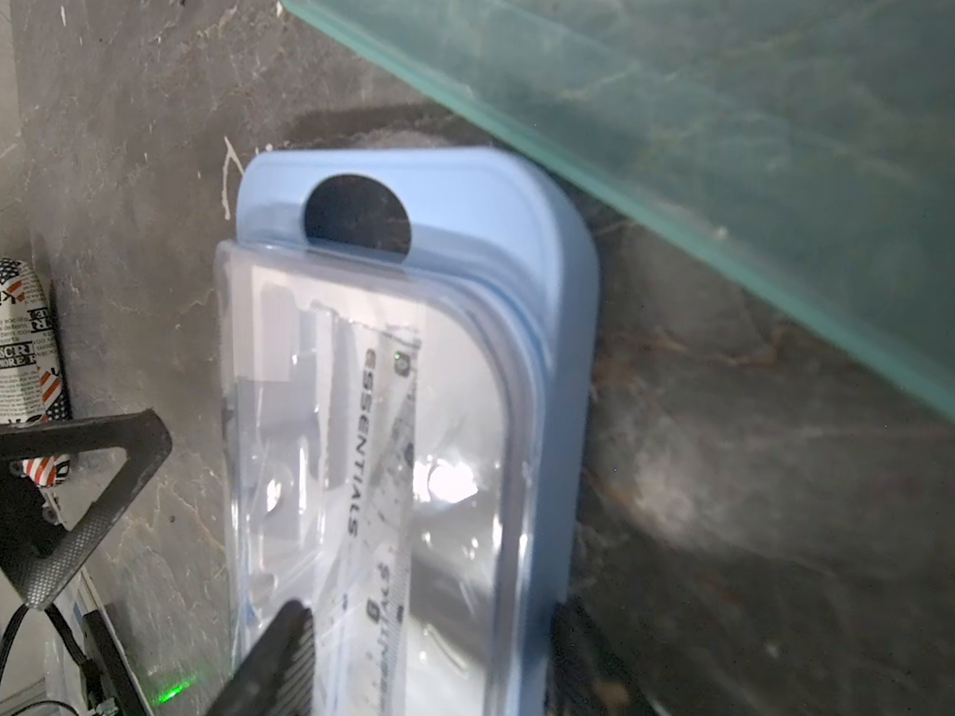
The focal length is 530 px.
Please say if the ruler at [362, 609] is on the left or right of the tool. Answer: Left
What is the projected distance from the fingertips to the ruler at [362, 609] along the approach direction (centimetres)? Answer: 1.2 cm
